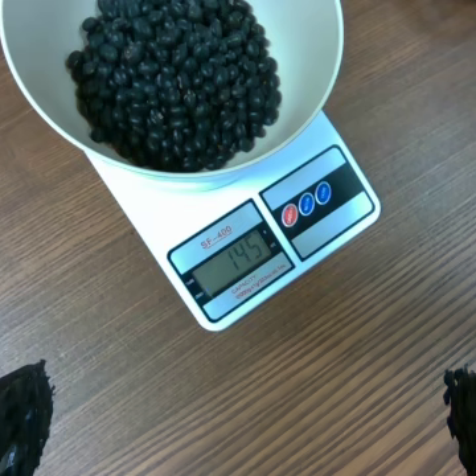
How big a vertical shift, in the gripper frame, aims the gripper at the bowl at [35, 60]?
Options: up: 2.3 inches | down: 2.3 inches
up: 2.3 inches
whats the distance to the scale at [345, 210] from the gripper fingers
Options: 27.7 inches | 4.9 inches | 8.7 inches | 15.5 inches
8.7 inches
Give the lateral move that would center the gripper on the bowl at [35, 60].
Options: right: 4.5 inches | left: 4.5 inches
left: 4.5 inches
